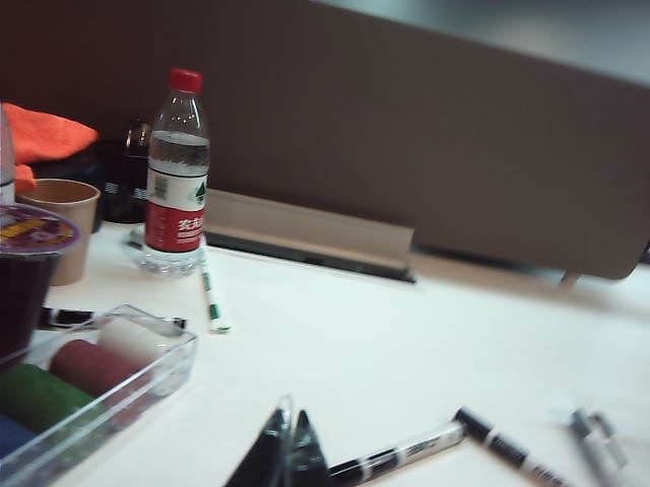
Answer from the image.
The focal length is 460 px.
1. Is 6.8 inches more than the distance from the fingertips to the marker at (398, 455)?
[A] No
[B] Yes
[A] No
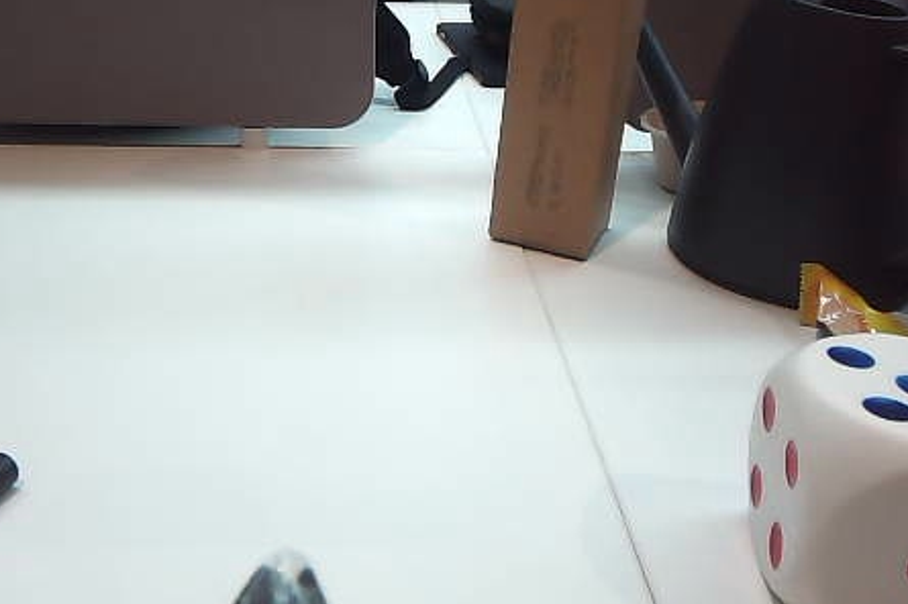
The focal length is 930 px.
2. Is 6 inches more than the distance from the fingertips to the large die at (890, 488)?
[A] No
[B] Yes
[A] No
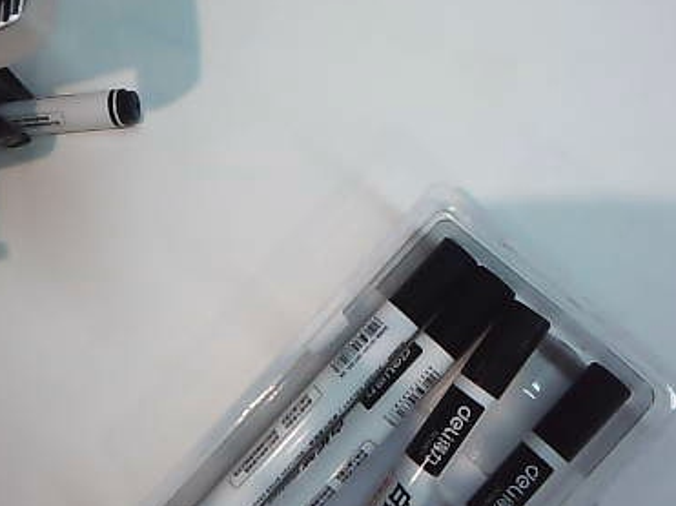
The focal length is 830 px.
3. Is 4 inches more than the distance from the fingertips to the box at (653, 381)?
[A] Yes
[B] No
[B] No
